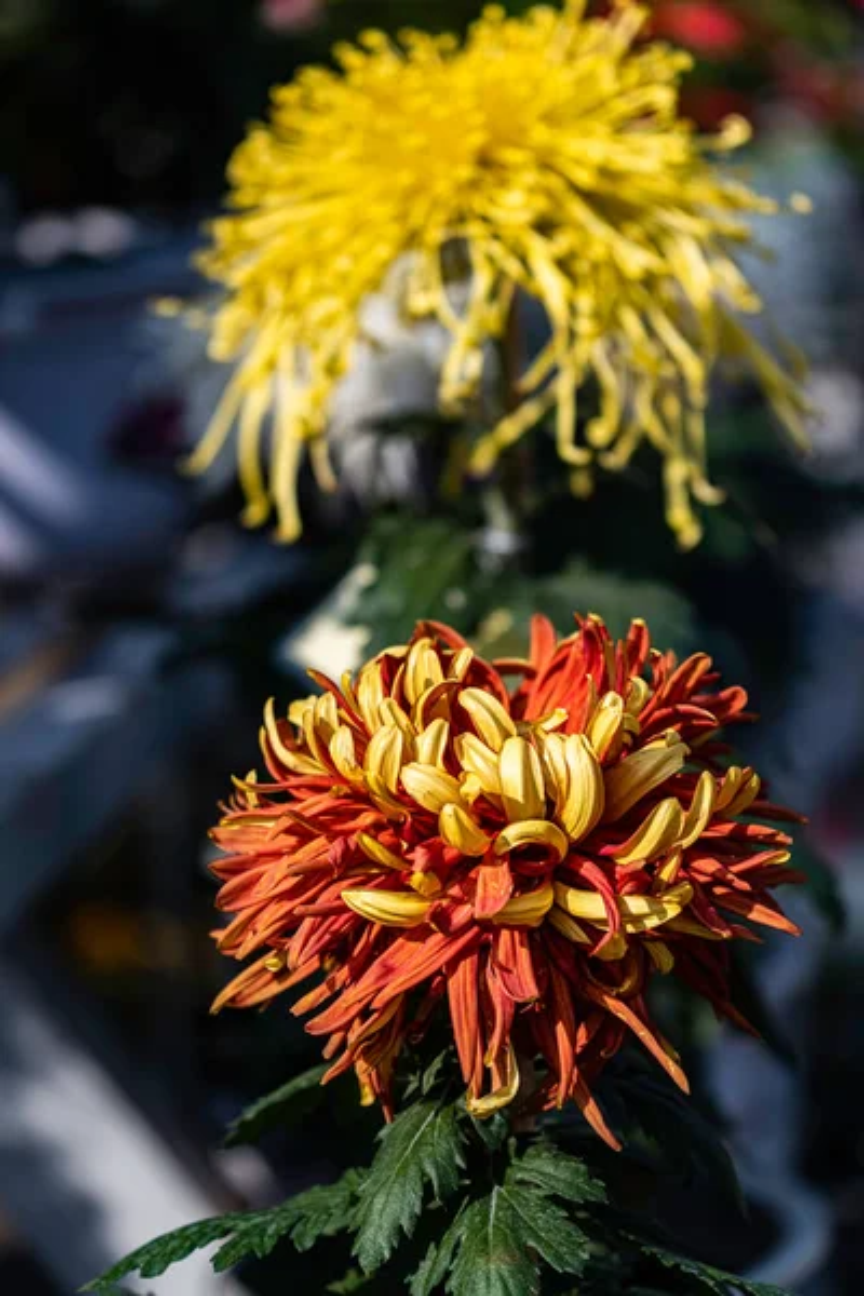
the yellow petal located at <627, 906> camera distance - 54.7 centimeters
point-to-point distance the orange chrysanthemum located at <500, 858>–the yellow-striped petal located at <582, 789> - 2.5 centimeters
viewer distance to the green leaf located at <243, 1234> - 56.6 centimeters
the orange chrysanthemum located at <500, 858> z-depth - 55.4 centimeters
